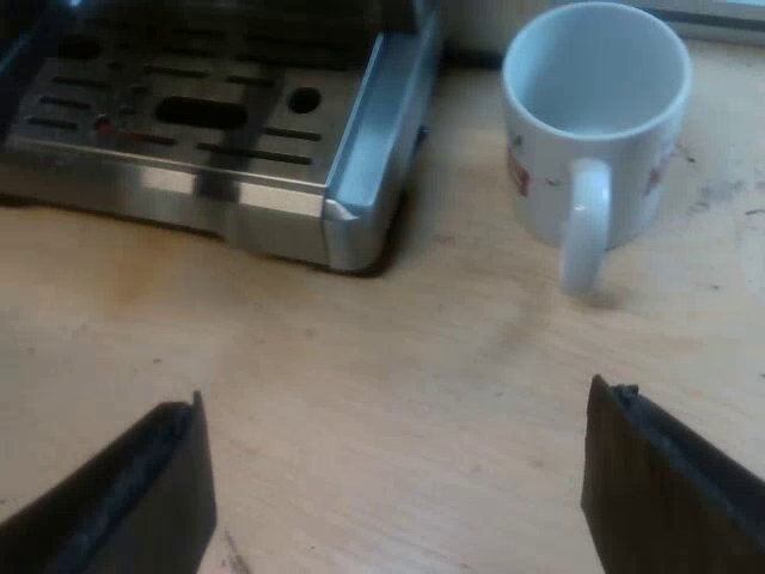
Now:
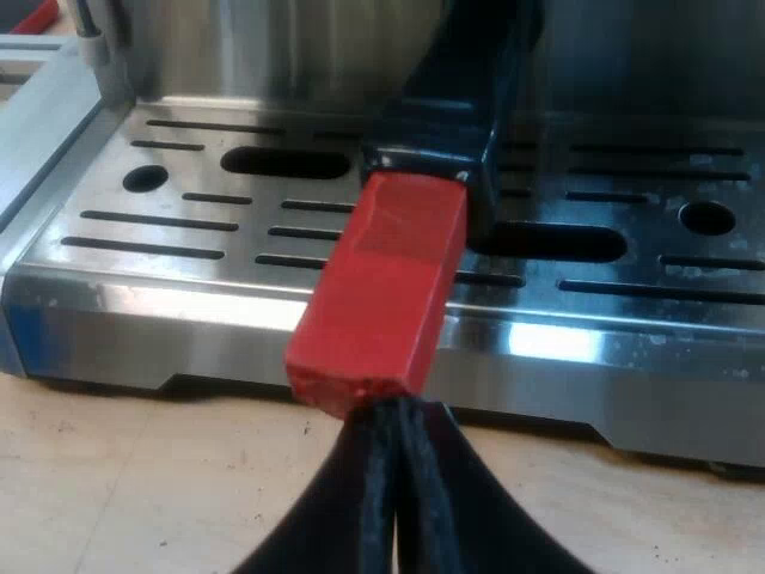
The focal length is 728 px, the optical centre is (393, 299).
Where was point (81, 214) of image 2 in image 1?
out of view
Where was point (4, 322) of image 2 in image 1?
out of view
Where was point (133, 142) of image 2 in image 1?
out of view
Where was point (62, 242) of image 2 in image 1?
out of view
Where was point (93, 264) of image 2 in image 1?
out of view
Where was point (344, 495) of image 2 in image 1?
on the gripper
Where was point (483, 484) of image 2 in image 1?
on the gripper
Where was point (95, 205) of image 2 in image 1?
out of view
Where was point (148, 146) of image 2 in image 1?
out of view
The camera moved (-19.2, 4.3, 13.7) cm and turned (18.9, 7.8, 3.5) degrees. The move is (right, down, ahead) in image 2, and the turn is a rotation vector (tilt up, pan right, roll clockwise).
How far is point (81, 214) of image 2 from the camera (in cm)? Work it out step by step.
In image 1: out of view, so can't triangulate
Depth ≈ 31.4 cm
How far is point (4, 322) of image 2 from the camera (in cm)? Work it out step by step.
In image 1: out of view, so can't triangulate
Depth ≈ 28.4 cm
